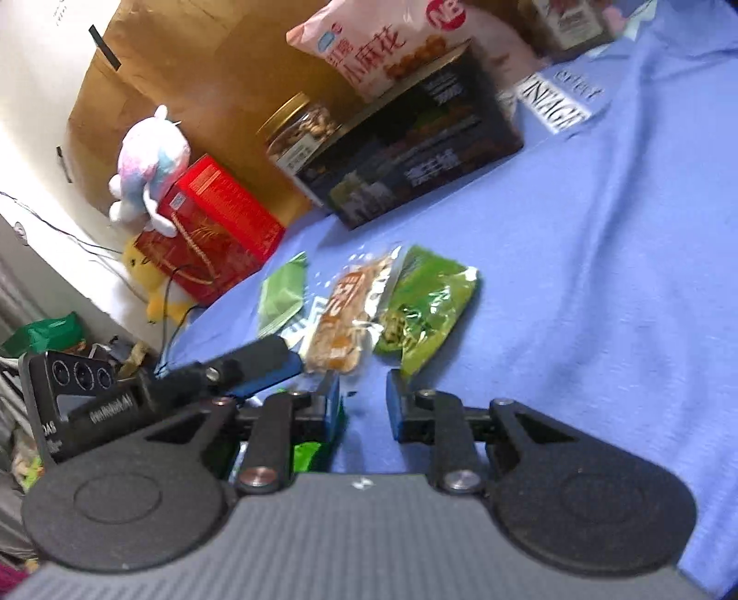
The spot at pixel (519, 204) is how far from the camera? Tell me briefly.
18.2 cm from the camera.
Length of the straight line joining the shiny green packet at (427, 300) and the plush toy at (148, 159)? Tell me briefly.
That's roughly 45.5 cm.
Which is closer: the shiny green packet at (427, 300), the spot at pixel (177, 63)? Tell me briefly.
Closer: the shiny green packet at (427, 300)
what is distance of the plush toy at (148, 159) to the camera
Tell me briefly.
I'd say 40.2 cm.
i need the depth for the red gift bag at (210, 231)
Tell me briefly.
Around 48.2 cm.
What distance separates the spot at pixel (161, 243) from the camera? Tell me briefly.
Roughly 50.8 cm from the viewpoint.
